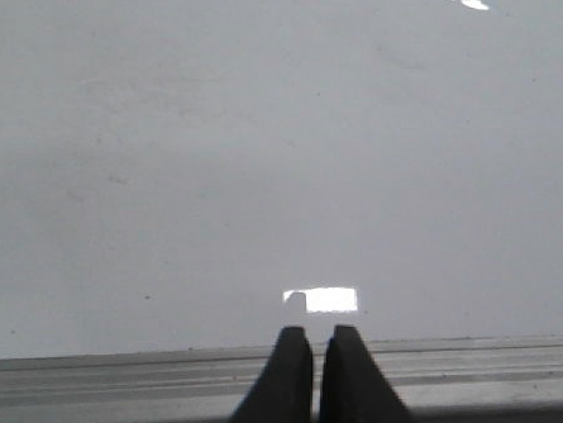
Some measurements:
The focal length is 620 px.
<question>How long would a straight line from the spot at pixel (425,372) to the spot at pixel (557,60) be? Answer in mm.</question>
<answer>Approx. 119 mm</answer>
<question>How long would a straight line from the spot at pixel (439,393) to the spot at pixel (30,348) be? Answer in mm.</question>
<answer>Approx. 112 mm</answer>
<question>Tell me the distance from the camera to the spot at pixel (486,252). Answer in mm.</question>
<answer>Approx. 197 mm</answer>
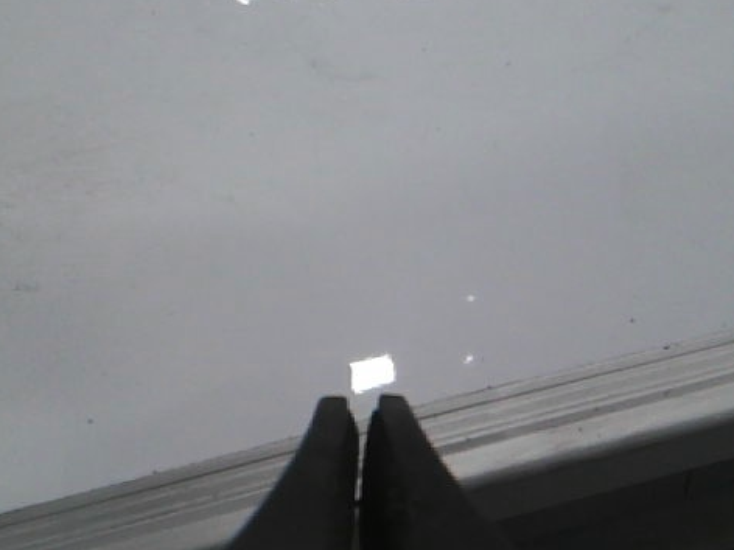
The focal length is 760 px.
<question>How long would a straight line from the spot at pixel (103,73) to the spot at pixel (300,227) be? Answer in mm.</question>
<answer>Approx. 68 mm</answer>
<question>How long would a straight line from the spot at pixel (685,355) to the spot at pixel (569,468) be? Answer in mm.</question>
<answer>Approx. 43 mm</answer>
<question>Tell me the distance from the camera to the spot at pixel (294,80). Answer in mm.</question>
<answer>Approx. 212 mm</answer>
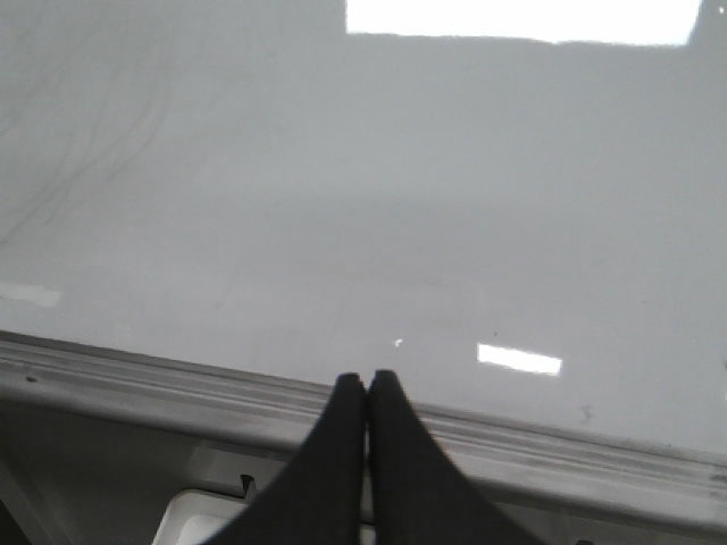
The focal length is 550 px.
<question>How long would a straight line from the spot at pixel (710,348) to the spot at pixel (148,165) be? Answer in mm.</question>
<answer>Approx. 173 mm</answer>
<question>How long would a straight line from the spot at pixel (64,383) to the spot at pixel (575,24) be? Answer in mm.</question>
<answer>Approx. 180 mm</answer>
<question>Tell me the distance from the camera to the spot at pixel (575,24). Answer in mm.</question>
<answer>Approx. 163 mm</answer>
